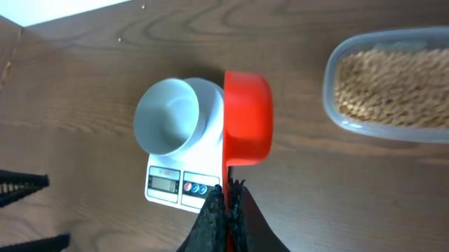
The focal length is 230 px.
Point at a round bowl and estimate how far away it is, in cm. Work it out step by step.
Location: (165, 115)
Edges: (166, 79), (166, 153)
Size in the image = 153 - 79 = 74 px
Real size: about 11.5 cm
Distance from the camera = focal length * real size / size in the image = 230 * 11.5 / 74 = 35.7 cm
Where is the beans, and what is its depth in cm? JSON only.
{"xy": [393, 83], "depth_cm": 25.6}
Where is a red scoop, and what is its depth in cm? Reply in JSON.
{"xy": [247, 115], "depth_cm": 9.9}
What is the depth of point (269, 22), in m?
0.402
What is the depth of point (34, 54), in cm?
72.7
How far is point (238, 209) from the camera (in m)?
0.075
